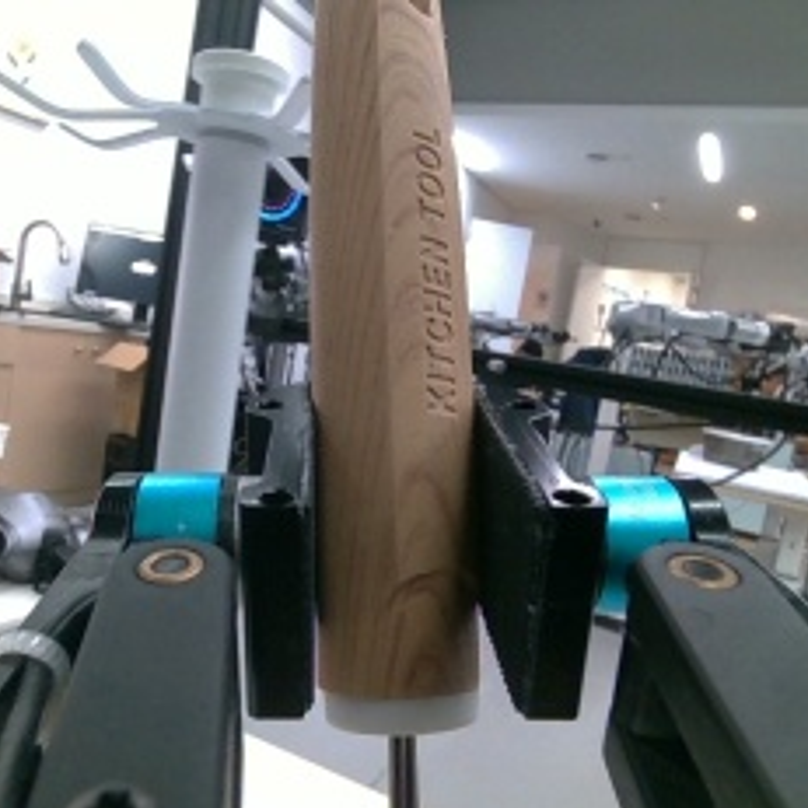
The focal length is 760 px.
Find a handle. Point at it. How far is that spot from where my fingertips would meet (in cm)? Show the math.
Where the fingertips would meet: at (383, 469), depth ≈ 11.4 cm
Handle: at (393, 372), depth ≈ 8.4 cm
Forward = object depth - fingertip depth = 8.4 - 11.4 = -3.0 cm
Right of the fingertips ≈ -0.1 cm
Down from the fingertips ≈ -1.3 cm
Straight-line distance = sqrt(forward^2 + right^2 + down^2) = sqrt((-3.0)^2 + (-0.1)^2 + (-1.3)^2) = 3.3 cm
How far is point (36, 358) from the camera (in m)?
2.954
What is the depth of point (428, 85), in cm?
9.4
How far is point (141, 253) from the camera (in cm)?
353.9
